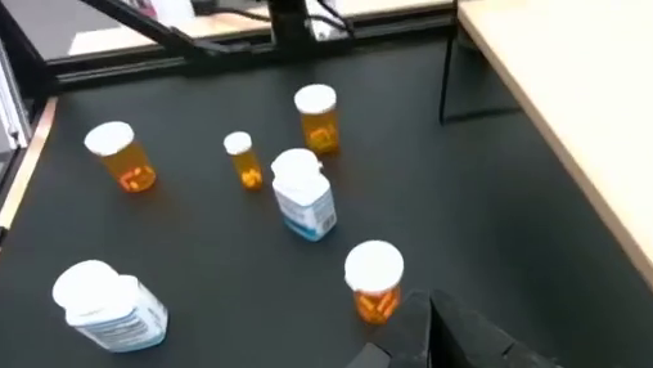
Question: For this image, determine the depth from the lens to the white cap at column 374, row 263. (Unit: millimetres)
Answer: 322 millimetres.

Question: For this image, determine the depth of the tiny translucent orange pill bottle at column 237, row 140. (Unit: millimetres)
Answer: 426 millimetres.

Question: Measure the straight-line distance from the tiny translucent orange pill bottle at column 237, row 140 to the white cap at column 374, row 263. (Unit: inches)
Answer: 8.4 inches.

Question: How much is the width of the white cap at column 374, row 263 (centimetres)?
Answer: 4.5 centimetres.

